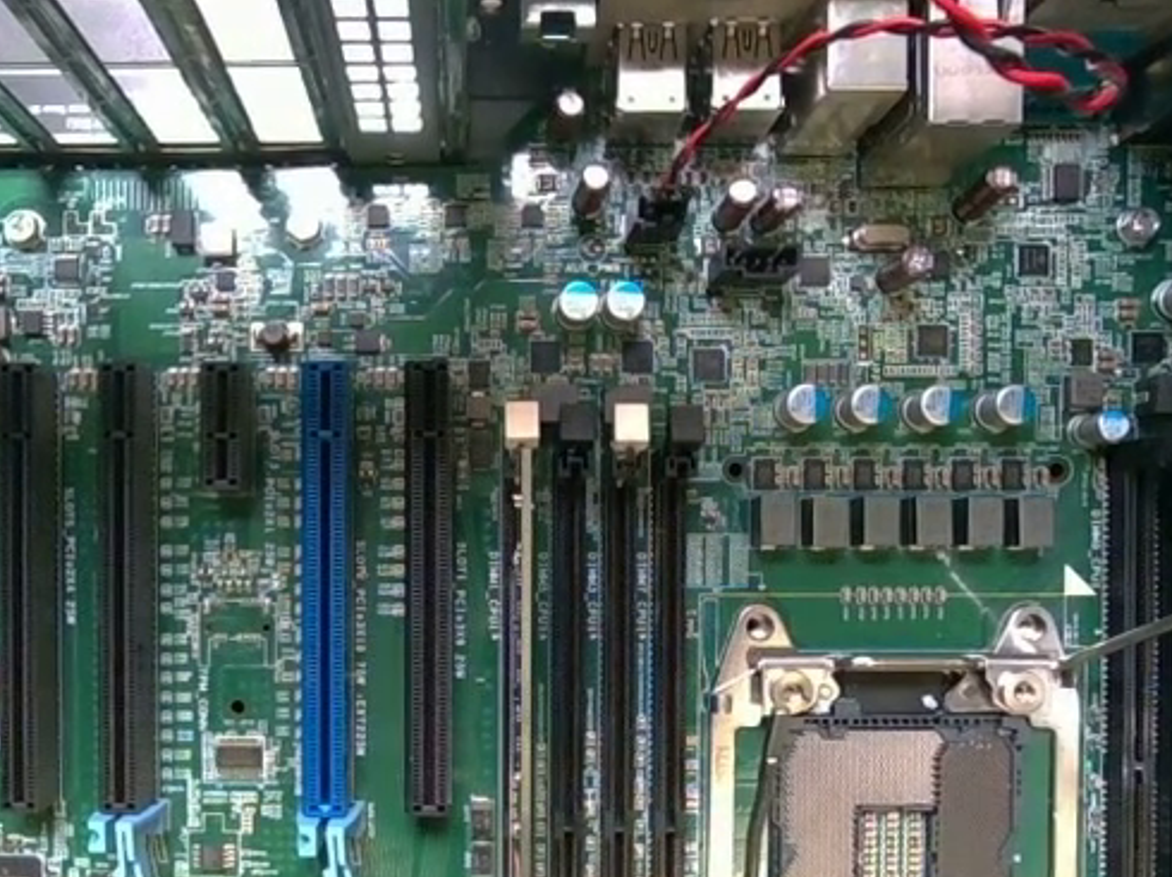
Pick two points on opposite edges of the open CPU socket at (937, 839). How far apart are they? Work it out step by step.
Real size ≈ 7.7 cm
Edges: (709, 839), (1079, 839)
Apparent size = 1079 - 709 = 370 px
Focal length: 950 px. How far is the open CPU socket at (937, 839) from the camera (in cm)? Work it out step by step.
Distance = focal length * real size / apparent size = 950 * 7.7 / 370 = 19.8 cm
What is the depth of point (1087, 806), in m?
0.193
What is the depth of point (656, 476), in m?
0.191
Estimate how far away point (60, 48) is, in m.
0.152
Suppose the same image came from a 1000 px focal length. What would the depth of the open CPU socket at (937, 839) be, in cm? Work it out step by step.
Distance = focal length * real size / apparent size = 1000 * 7.7 / 370 = 20.8 cm
